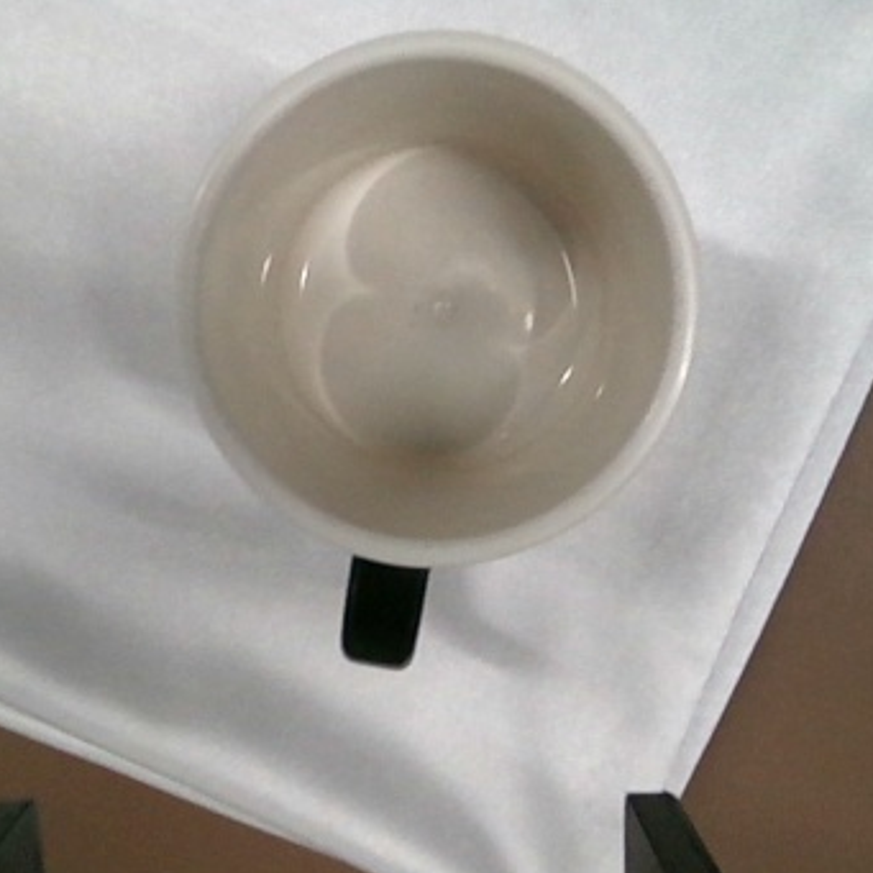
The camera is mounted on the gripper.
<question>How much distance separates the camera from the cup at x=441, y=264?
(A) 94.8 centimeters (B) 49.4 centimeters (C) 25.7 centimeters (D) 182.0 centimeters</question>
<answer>C</answer>
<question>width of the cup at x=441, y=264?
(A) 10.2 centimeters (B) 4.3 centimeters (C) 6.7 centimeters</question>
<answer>A</answer>
